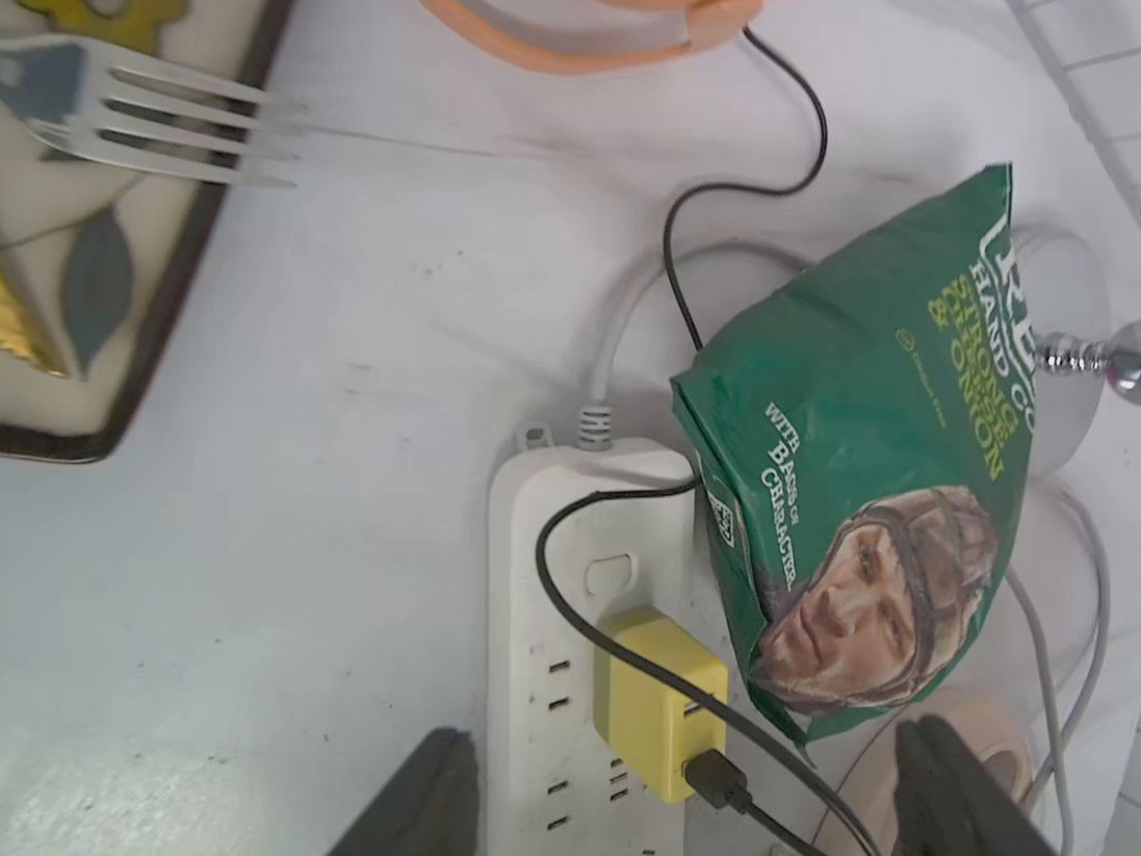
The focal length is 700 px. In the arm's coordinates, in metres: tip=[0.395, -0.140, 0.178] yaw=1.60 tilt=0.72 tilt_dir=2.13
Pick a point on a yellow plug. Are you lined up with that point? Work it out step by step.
Yellow plug: pixel (658, 729)
Where the gripper would land if lowered vertically: (339, 466)
Gap right in the picture ≈ 0.075 m
Gap up in the picture ≈ -0.077 m
Picture right, in the arm's axes = (cos(yaw), sin(yaw)) = (cos(1.60), sin(1.60)) = (-0.029, 1.000)
Picture up, in the arm's axes = (-sin(yaw), cos(yaw)) = (-1.000, -0.029)
Move = gap right · picture right + gap up · picture up = 0.075 · (-0.029, 1.000) + (-0.077) · (-1.000, -0.029) = (0.075, 0.077) m
Target = tip + move = (0.395, -0.140) + (0.075, 0.077) = (0.470, -0.063) m
Distance to move = √(0.075² + 0.077²) = 0.107 m
Lined up (within 0.02 m)? 0.107 ≥ 0.02, so no
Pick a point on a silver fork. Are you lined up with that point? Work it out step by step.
Silver fork: pixel (61, 79)
Where the gripper would land if lowered vertically: (339, 466)
Gap right in the picture ≈ -0.058 m
Gap up in the picture ≈ 0.100 m
Picture right, in the arm's axes = (cos(yaw), sin(yaw)) = (cos(1.60), sin(1.60)) = (-0.029, 1.000)
Picture up, in the arm's axes = (-sin(yaw), cos(yaw)) = (-1.000, -0.029)
Move = gap right · picture right + gap up · picture up = -0.058 · (-0.029, 1.000) + 0.100 · (-1.000, -0.029) = (-0.098, -0.061) m
Target = tip + move = (0.395, -0.140) + (-0.098, -0.061) = (0.297, -0.201) m
Distance to move = √((-0.098)² + (-0.061)²) = 0.115 m
Lined up (within 0.02 m)? 0.115 ≥ 0.02, so no
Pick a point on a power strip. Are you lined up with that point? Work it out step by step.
Power strip: pixel (581, 833)
Where the gripper would land if lowered vertically: (339, 466)
Gap right in the picture ≈ 0.070 m
Gap up in the picture ≈ -0.136 m
Picture right, in the arm's axes = (cos(yaw), sin(yaw)) = (cos(1.60), sin(1.60)) = (-0.029, 1.000)
Picture up, in the arm's axes = (-sin(yaw), cos(yaw)) = (-1.000, -0.029)
Move = gap right · picture right + gap up · picture up = 0.070 · (-0.029, 1.000) + (-0.136) · (-1.000, -0.029) = (0.134, 0.074) m
Target = tip + move = (0.395, -0.140) + (0.134, 0.074) = (0.529, -0.066) m
Distance to move = √(0.134² + 0.074²) = 0.153 m
Lined up (within 0.02 m)? 0.153 ≥ 0.02, so no
